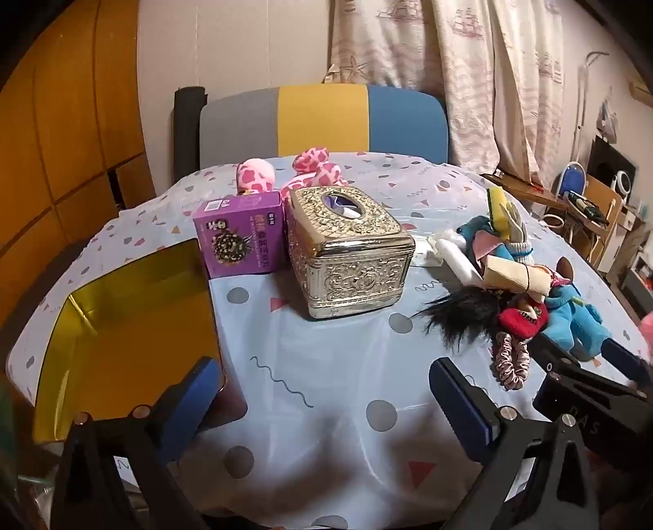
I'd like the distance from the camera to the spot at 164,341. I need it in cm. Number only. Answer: 26.0
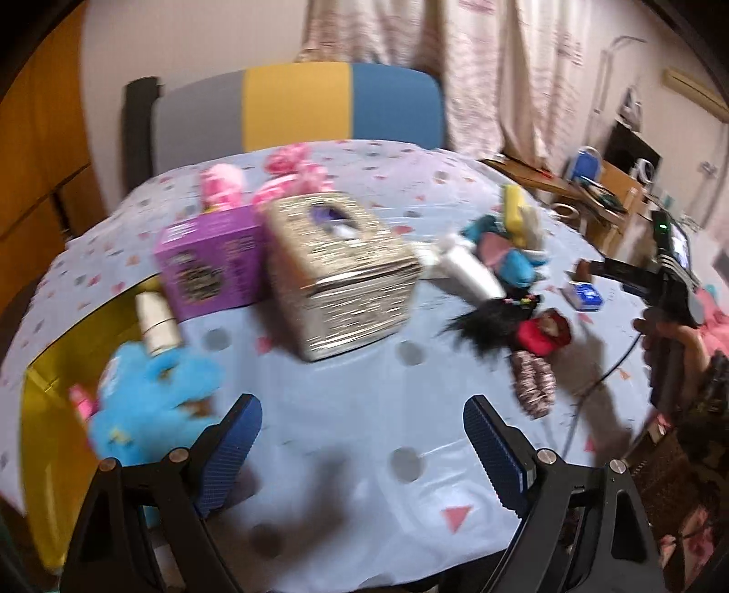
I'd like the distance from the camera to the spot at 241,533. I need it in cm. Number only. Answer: 15.5
